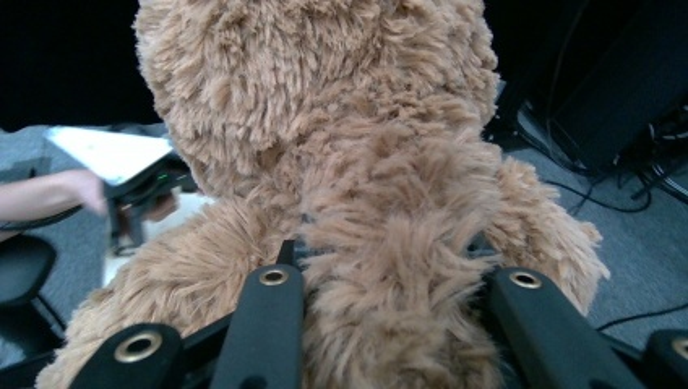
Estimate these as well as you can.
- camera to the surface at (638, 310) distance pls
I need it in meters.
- Around 1.264m
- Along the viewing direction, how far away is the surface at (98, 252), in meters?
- Around 1.183m
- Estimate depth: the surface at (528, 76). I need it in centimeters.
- Around 143.7cm
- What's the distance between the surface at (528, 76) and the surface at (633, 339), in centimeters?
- Around 103.5cm
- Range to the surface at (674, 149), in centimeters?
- Around 147.7cm
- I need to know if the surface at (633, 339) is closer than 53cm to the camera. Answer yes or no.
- No
